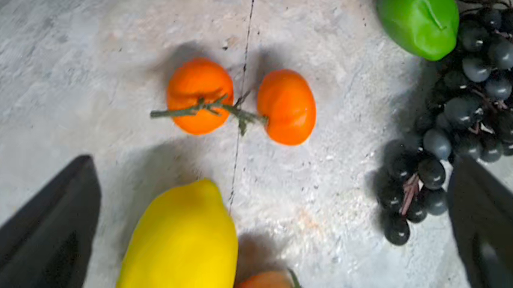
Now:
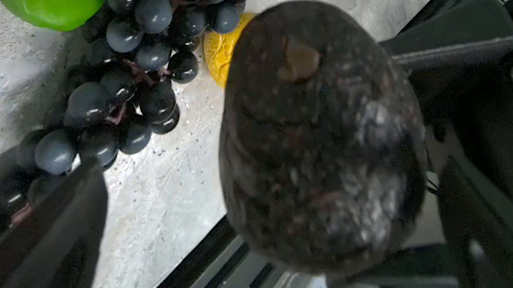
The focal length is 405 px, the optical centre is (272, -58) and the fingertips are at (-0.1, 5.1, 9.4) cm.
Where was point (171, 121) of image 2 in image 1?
out of view
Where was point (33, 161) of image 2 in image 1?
[422, 147]
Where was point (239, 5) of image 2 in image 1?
out of view
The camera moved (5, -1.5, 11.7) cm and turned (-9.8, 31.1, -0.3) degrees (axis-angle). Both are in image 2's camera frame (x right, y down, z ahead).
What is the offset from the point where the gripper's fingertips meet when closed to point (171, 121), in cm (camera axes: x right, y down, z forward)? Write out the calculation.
Match in image 1: out of view, so can't triangulate
Depth ≈ 22.4 cm
Right of the camera ≈ -5.6 cm
Down from the camera ≈ 9.3 cm
From the fingertips = (right, down, depth) - fingertips = (-5.6, 9.3, 22.4) - (-0.1, 5.1, 9.4) = (-5.5, 4.2, 13.0) cm
Would the fingertips close on that exact spot? no
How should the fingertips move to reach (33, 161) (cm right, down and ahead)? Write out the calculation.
Match in image 1: (422, 147)
Lens distortion: small
Corrected for the turn = (422, 147) rotated by (9.8, -31.1, 0.3) degrees = (191, 59)
Disparity in x = 191 - 33 = 158 px
Pixels from centre = 191 - 272 = -81 px
Depth = (focal length · move right - pixels from centre · move ahead) / disparity = (405 · 5 - (-81) · 11.7) / 158 = (2025 - (-947.7)) / 158 = 2972.7 / 158 = 18.8 cm
Right of the camera ≈ -11.1 cm
Down from the camera ≈ 9.5 cm
From the fingertips = (right, down, depth) - fingertips = (-11.1, 9.5, 18.8) - (-0.1, 5.1, 9.4) = (-11.0, 4.4, 9.4) cm
Would the fingertips close on that exact spot? no
